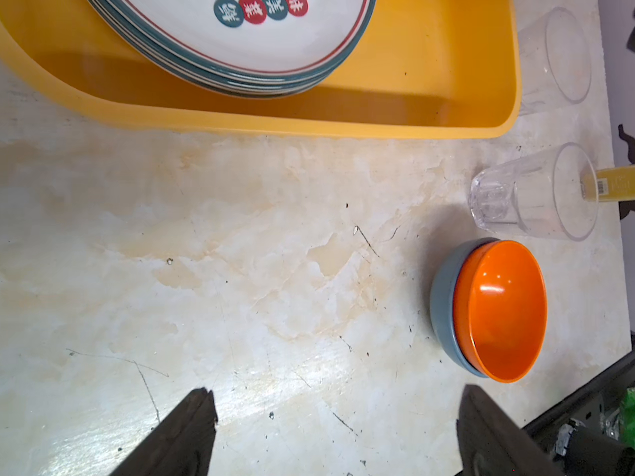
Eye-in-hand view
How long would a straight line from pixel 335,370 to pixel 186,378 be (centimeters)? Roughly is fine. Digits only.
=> 11
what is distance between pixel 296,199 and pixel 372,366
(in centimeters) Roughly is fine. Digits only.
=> 15
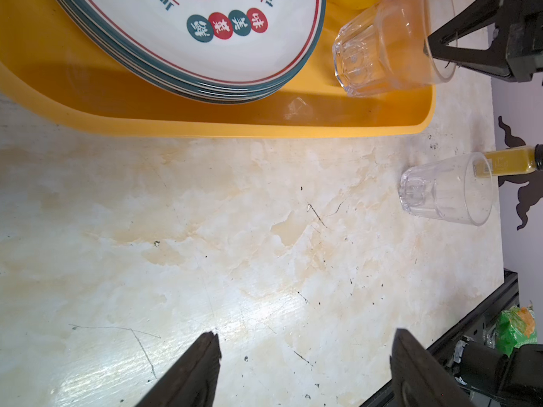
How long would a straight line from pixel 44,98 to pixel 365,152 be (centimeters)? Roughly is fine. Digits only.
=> 29
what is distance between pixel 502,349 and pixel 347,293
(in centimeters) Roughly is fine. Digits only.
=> 44
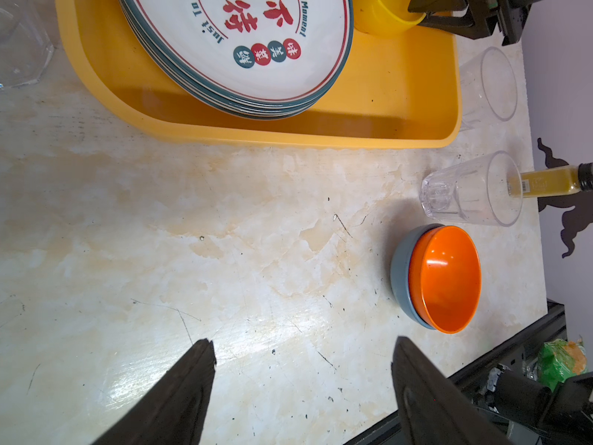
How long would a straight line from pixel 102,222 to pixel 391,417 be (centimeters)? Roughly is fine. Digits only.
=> 37
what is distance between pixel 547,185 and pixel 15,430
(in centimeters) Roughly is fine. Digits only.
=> 68
